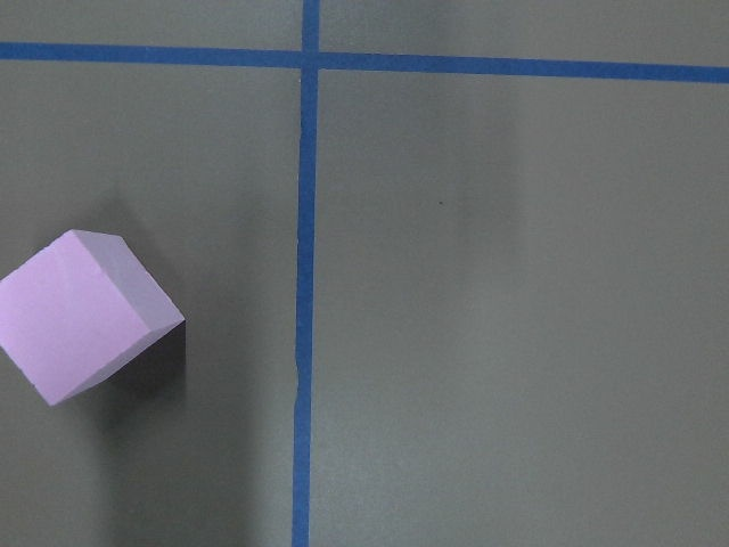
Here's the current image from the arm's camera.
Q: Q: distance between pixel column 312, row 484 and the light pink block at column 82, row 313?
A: 16.6 centimeters
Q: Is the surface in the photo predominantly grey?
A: Yes, the surface is predominantly grey.
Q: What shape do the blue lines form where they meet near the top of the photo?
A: A cross
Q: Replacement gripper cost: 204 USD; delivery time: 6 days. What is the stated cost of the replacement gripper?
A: The stated cost of the replacement gripper is 204 USD.
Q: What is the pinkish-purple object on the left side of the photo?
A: A block
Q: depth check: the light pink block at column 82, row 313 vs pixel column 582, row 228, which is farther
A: Pixel column 582, row 228
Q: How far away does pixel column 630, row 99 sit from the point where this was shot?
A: 32.5 centimeters
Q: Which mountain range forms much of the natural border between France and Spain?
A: The Pyrenees
